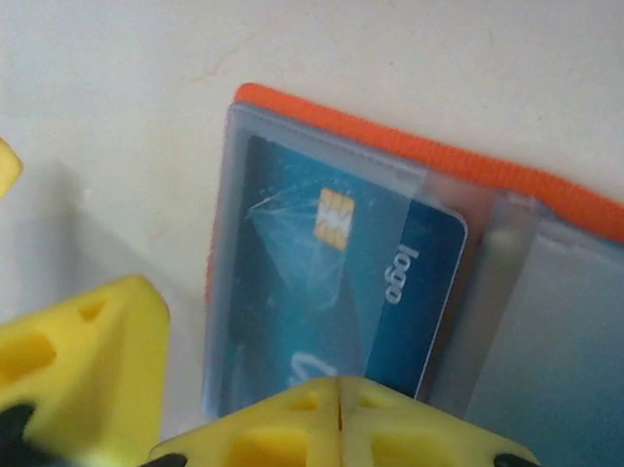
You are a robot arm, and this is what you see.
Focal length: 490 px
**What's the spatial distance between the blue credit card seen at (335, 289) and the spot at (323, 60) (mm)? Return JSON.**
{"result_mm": 50}

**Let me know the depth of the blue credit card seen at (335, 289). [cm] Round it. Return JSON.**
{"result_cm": 11}

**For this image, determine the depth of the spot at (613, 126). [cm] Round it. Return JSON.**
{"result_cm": 7}

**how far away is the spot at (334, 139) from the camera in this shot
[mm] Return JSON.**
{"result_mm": 102}

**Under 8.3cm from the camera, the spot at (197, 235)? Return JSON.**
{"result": false}

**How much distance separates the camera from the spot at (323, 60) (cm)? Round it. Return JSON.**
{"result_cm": 10}

